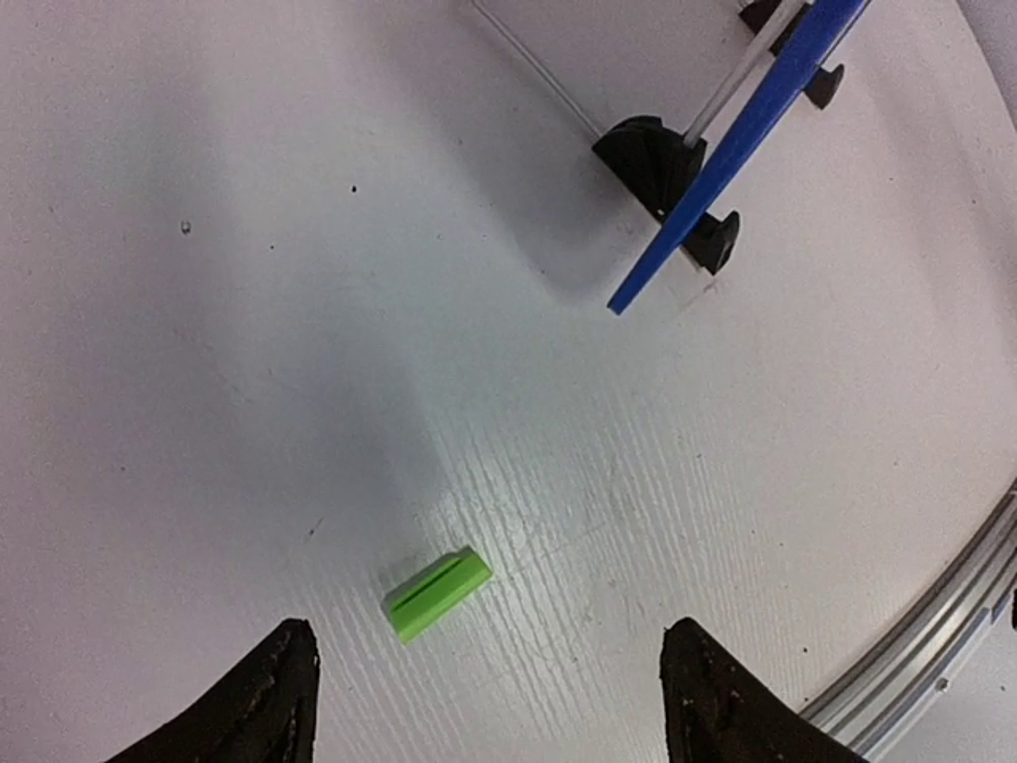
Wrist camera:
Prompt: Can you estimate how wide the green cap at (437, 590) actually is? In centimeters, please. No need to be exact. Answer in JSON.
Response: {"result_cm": 2}

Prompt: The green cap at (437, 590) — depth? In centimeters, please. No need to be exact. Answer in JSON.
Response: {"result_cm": 18}

